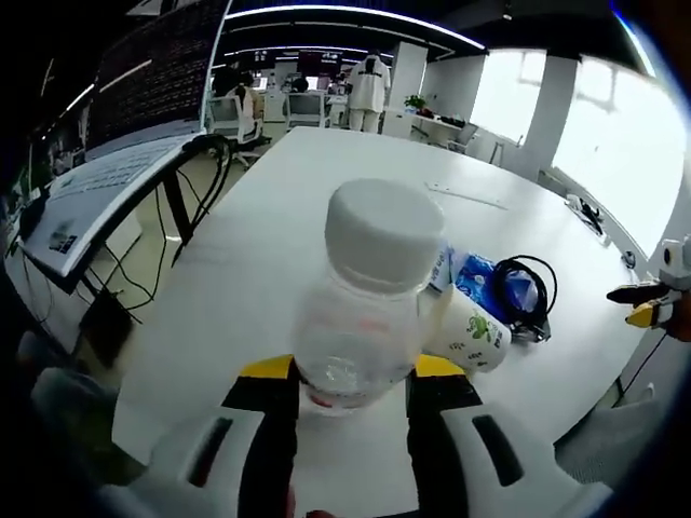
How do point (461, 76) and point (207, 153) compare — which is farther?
point (461, 76)

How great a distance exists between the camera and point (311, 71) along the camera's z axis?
2328 millimetres

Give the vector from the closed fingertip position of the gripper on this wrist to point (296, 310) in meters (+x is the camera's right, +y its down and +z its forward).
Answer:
(-0.057, 0.006, 0.107)

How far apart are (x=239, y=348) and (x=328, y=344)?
0.158 metres

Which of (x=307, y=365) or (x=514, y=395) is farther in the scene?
(x=514, y=395)

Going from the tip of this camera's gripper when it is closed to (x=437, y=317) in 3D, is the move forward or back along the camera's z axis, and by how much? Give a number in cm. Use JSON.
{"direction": "forward", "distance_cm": 6.4}

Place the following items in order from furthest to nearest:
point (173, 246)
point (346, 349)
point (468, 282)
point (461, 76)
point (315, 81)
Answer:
point (461, 76), point (315, 81), point (173, 246), point (468, 282), point (346, 349)

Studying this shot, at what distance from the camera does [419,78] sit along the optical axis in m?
4.263

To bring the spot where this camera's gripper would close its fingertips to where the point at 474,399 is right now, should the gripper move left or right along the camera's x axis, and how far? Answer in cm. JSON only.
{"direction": "right", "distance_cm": 4.7}

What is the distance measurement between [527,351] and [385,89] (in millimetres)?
2968

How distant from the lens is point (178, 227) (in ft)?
1.293

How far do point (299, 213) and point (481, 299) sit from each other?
0.993ft

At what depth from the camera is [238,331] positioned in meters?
0.200

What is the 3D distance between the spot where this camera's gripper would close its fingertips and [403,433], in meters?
0.114

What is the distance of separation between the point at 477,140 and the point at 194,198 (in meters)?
4.191

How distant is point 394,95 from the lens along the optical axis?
4600 mm

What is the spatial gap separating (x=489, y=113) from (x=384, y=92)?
2.334 metres

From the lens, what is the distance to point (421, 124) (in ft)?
13.259

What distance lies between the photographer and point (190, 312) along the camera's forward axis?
202mm

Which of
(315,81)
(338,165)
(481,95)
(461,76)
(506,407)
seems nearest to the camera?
(506,407)

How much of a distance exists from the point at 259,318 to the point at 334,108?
3251 mm

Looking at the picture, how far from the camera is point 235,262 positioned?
0.267m

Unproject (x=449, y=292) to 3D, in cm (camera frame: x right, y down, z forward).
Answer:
(8.9, 3.3, 19.4)

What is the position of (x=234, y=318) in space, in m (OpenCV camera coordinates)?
(-0.123, 0.065, 0.210)

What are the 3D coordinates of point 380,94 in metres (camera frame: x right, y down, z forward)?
(0.334, -1.940, 2.203)

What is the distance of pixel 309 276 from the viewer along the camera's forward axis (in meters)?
0.269

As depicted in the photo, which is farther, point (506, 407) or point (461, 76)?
point (461, 76)
